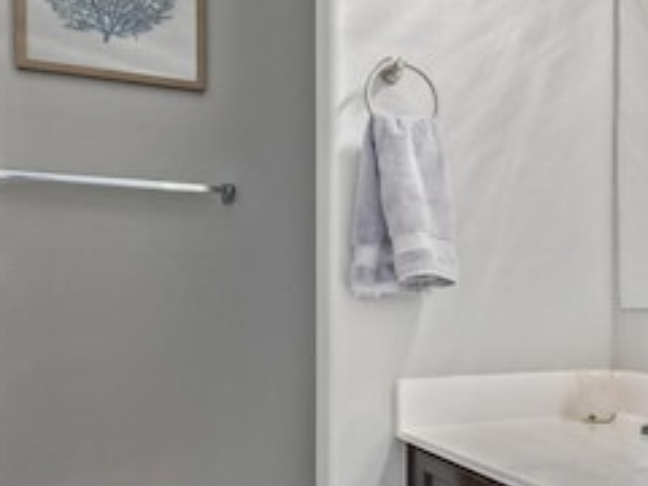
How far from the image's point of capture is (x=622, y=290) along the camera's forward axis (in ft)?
5.86

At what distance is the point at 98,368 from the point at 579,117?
57.5 inches

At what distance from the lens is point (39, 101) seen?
2.38m

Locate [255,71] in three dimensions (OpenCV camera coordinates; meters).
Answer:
(-0.18, -0.50, 2.54)

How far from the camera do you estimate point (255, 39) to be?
2.55 metres

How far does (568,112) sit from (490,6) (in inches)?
11.7

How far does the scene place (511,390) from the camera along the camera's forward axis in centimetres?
170

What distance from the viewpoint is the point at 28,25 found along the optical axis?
2369 millimetres

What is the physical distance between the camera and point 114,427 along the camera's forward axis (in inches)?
93.0

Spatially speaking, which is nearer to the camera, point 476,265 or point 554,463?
point 554,463

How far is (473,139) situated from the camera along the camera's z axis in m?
1.74

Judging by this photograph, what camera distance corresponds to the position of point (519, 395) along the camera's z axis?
66.9 inches

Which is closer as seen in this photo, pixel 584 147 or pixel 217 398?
pixel 584 147

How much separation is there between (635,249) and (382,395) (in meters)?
0.69

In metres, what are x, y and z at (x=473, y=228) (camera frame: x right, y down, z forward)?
(0.33, -0.03, 1.73)

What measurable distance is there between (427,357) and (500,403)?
0.65 ft

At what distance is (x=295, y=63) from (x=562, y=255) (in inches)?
45.1

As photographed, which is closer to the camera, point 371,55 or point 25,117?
point 371,55

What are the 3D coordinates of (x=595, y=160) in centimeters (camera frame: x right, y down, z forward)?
(65, -20, 184)

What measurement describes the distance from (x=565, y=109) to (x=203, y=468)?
1.46 meters

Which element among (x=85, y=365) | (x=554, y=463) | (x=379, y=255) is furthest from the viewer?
(x=85, y=365)

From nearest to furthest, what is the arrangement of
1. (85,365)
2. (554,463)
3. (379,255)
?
(554,463) < (379,255) < (85,365)

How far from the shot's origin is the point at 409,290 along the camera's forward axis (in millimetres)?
1660
